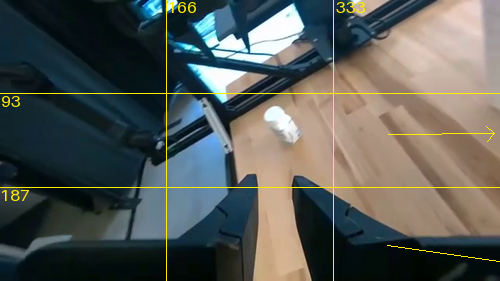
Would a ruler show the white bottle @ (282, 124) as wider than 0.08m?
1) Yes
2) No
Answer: 2
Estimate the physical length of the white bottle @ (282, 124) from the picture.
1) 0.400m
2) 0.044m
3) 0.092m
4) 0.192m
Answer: 3
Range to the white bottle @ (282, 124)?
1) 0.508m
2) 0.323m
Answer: 1
